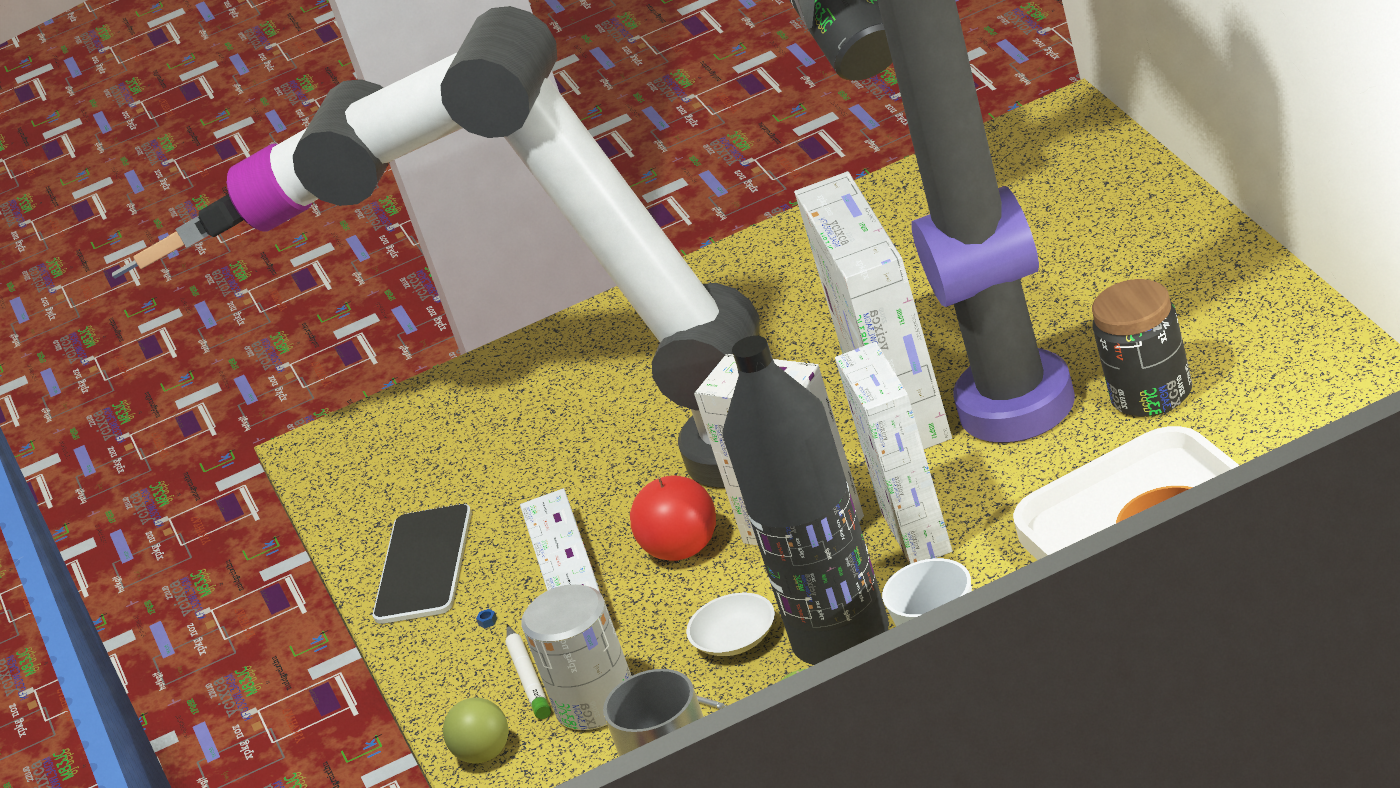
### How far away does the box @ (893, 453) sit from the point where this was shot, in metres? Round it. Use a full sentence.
Along the camera's viewing axis, the box @ (893, 453) is 2.9 metres out.

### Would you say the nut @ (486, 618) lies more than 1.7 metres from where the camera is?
Yes

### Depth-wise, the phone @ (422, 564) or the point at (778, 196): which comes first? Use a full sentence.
Of the point at (778, 196) and the phone @ (422, 564), the one nearer the lens is the phone @ (422, 564).

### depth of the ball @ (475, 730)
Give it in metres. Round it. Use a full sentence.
The distance from the camera to the ball @ (475, 730) is 2.9 metres.

